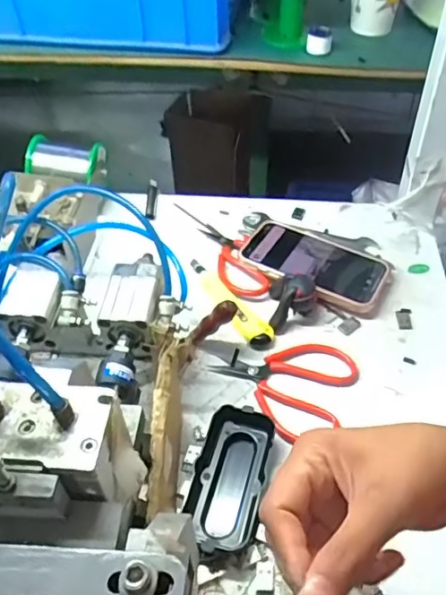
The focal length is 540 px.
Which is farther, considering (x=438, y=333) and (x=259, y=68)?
(x=259, y=68)

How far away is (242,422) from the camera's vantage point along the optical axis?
1.439ft

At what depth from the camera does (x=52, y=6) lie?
60.9cm

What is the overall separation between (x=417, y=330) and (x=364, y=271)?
8.2 centimetres

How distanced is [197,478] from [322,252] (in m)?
0.277

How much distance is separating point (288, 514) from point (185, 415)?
22.8cm

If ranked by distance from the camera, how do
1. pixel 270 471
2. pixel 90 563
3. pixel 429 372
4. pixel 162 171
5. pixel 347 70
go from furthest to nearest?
pixel 162 171, pixel 347 70, pixel 429 372, pixel 270 471, pixel 90 563

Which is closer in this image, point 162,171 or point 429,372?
point 429,372

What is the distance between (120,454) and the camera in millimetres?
271

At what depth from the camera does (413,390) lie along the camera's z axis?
0.469 metres

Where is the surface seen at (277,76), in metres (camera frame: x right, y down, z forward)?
(0.064, -0.256, 0.629)

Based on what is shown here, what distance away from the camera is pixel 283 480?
25.6 centimetres

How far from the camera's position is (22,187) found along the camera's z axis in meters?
0.552

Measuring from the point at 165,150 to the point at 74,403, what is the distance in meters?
1.676

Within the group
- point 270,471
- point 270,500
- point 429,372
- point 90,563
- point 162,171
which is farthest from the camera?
point 162,171

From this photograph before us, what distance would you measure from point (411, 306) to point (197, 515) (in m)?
0.292

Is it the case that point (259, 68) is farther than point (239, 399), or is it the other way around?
point (259, 68)

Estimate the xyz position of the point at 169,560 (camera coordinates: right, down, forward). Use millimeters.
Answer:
(-18, 91, 188)

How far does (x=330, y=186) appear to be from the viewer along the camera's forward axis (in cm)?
118.1

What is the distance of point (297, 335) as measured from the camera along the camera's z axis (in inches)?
20.24

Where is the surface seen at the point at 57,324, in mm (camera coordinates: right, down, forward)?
(-125, 21, 421)

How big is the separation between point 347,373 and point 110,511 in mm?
282

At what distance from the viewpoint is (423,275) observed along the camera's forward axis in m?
0.567
